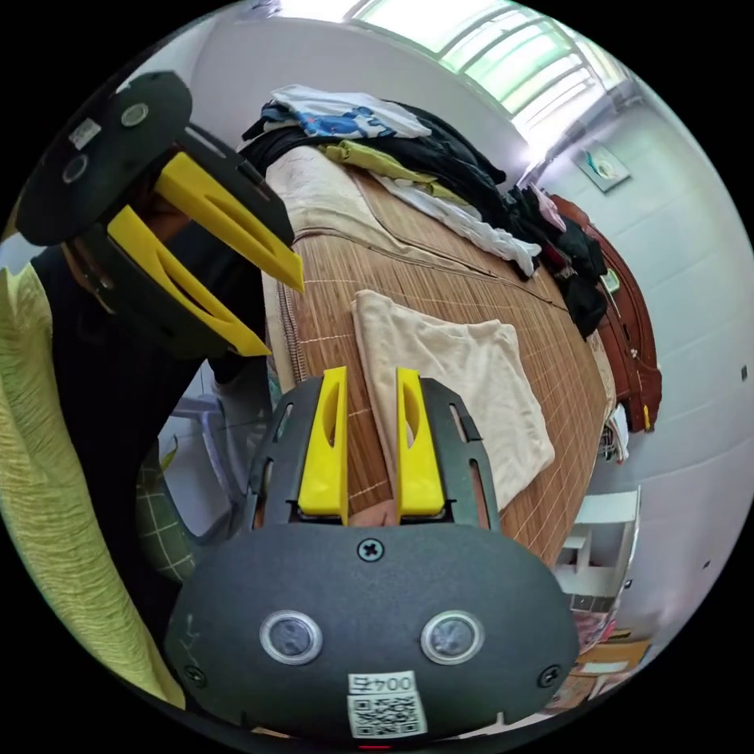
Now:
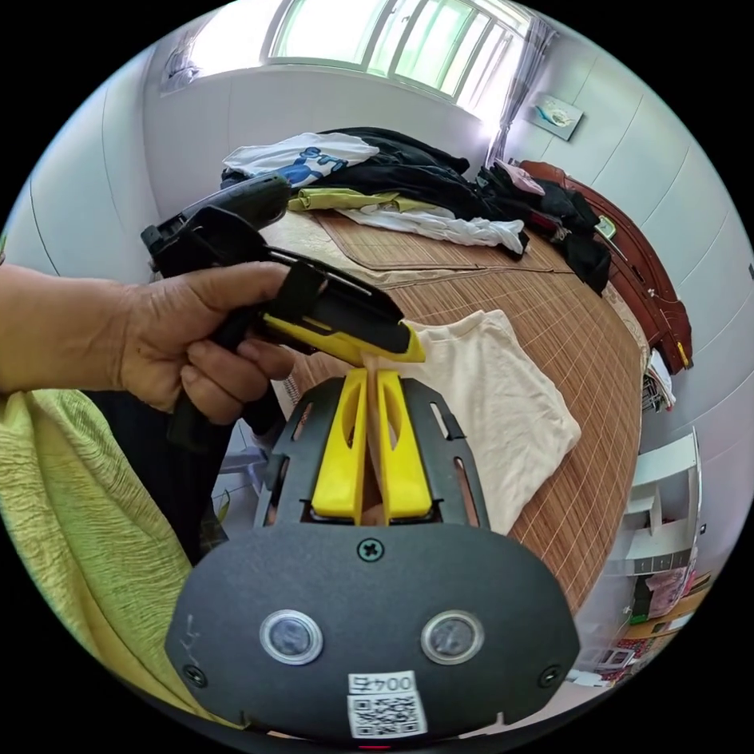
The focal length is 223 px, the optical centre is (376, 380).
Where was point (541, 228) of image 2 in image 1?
[550, 261]
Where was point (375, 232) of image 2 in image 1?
[404, 206]
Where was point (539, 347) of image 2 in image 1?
[527, 367]
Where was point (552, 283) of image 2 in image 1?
[548, 313]
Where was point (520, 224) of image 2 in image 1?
[537, 248]
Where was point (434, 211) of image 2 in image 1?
[464, 207]
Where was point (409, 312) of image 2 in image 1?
[423, 292]
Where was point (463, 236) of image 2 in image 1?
[484, 240]
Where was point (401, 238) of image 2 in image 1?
[426, 221]
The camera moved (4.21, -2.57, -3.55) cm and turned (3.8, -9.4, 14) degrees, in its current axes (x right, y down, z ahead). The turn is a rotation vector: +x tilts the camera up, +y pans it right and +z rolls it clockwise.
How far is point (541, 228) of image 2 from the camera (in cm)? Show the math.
Same point in image 1: (550, 261)
Lens distortion: too large to triangulate
Estimated depth ≈ 103.9 cm
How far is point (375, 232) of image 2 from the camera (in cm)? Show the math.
Same point in image 1: (404, 206)
Lens distortion: too large to triangulate
Estimated depth ≈ 49.0 cm
